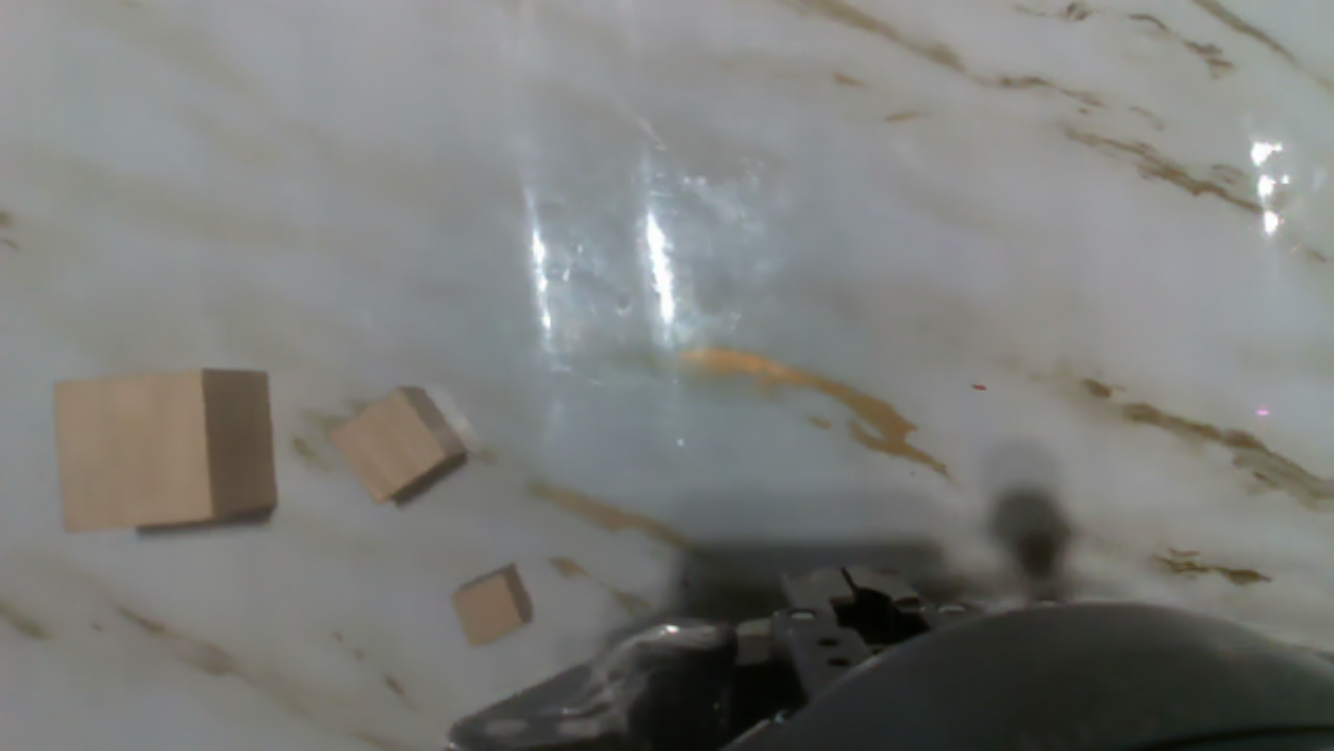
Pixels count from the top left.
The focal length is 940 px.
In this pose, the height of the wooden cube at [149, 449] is 47 millimeters.
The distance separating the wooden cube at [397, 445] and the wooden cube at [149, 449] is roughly 76 millimeters.
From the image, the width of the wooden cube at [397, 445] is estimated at 36 millimeters.
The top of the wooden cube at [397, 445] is 29 millimeters above the table.
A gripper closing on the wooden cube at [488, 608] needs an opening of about 26 millimeters.
